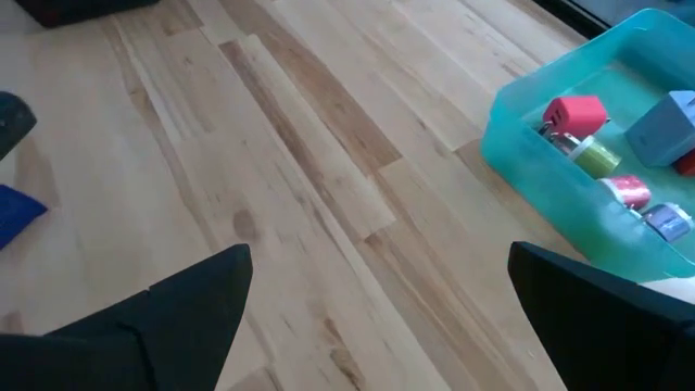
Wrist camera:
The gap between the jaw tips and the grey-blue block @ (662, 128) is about 14 inches.
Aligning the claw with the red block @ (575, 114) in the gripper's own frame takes 8 inches right and 0 inches up.
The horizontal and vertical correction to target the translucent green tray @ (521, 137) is 5 inches right and 0 inches up.
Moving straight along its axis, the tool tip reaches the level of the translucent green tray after 7 inches.
